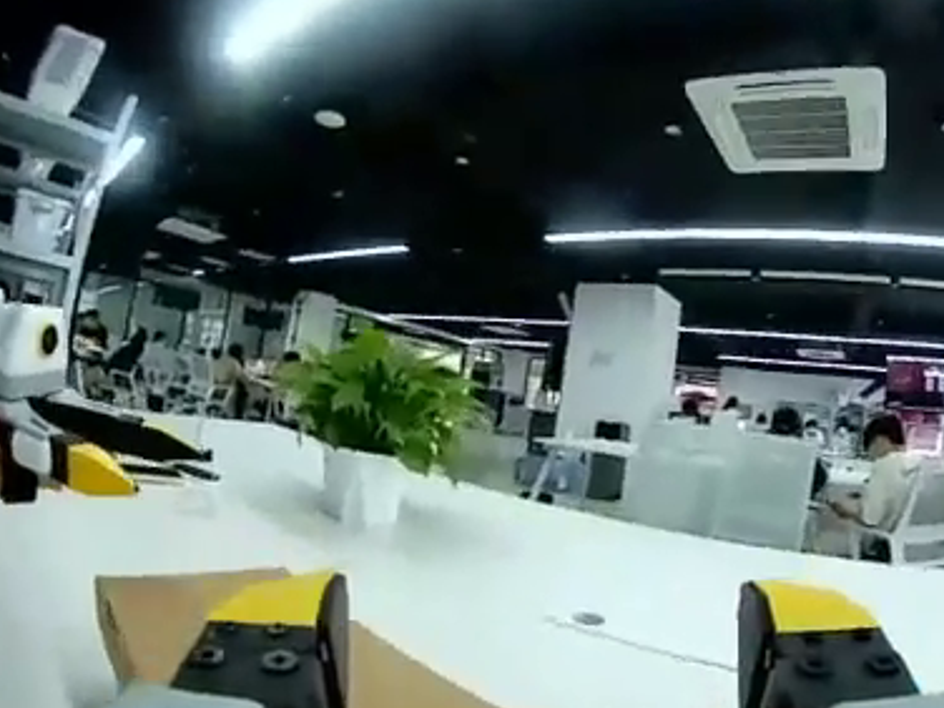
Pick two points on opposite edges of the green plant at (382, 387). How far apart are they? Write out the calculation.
Real span ≈ 19.3 cm
Edges: (349, 449), (406, 345)
Span in the image = √((406 - 349)² + (449 - 345)²) = 119 px
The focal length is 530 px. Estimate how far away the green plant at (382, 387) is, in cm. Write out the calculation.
Distance = focal length × real span / span in the image = 530 × 19.3 / 119 = 86.0 cm
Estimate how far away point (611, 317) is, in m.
5.641
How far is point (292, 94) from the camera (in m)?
2.804
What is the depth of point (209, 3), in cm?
192.3
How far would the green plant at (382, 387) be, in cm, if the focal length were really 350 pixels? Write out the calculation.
Distance = focal length × real span / span in the image = 350 × 19.3 / 119 = 56.8 cm
